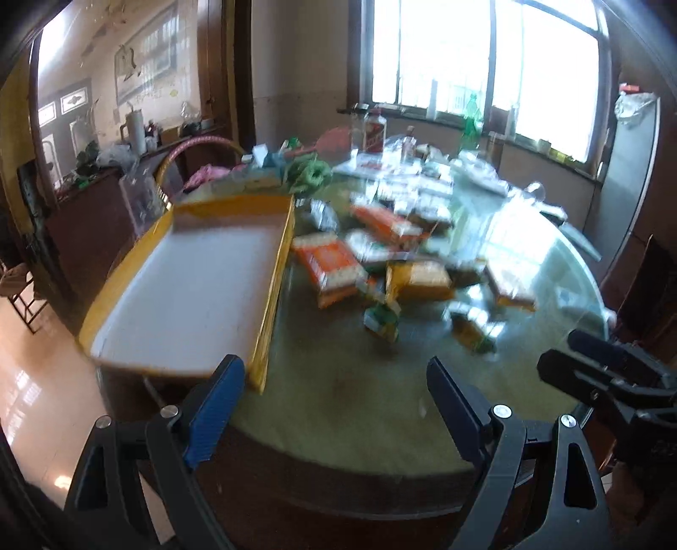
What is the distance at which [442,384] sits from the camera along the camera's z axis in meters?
0.091

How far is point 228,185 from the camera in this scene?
568mm

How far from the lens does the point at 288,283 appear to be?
34.5cm

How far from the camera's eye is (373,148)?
85.8 centimetres

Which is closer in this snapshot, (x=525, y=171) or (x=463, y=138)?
(x=463, y=138)

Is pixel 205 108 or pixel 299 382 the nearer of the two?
pixel 299 382

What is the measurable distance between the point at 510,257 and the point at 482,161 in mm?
450

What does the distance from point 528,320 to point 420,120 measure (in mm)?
1545

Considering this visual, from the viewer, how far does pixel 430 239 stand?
0.409 meters

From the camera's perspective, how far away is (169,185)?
3.700 ft

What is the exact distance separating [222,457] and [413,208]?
0.427m

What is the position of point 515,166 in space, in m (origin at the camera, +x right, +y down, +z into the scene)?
(1.124, -0.743, 1.218)

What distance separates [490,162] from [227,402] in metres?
0.957

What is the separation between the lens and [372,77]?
1348 millimetres

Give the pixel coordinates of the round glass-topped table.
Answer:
(347, 389)

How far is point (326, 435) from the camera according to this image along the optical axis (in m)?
0.203

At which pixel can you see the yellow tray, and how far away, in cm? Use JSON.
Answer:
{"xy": [271, 305], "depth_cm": 23.3}

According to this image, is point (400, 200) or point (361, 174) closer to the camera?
point (400, 200)

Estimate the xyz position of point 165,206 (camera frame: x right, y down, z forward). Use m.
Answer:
(-0.398, -0.186, 0.497)
